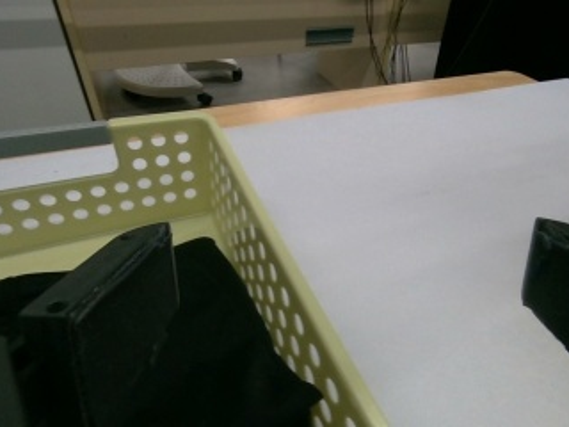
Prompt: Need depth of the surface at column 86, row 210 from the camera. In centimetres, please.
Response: Depth: 27.7 cm.

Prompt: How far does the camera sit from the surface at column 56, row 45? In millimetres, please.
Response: The depth is 1175 mm.

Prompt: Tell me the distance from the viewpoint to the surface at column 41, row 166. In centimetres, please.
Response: 35.8 cm or so.

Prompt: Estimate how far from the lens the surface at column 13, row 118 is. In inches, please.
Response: About 49.5 in.

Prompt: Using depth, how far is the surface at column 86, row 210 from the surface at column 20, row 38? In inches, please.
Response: Looks like 45.7 in.

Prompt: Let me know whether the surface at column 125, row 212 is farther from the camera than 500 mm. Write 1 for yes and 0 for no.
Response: 0

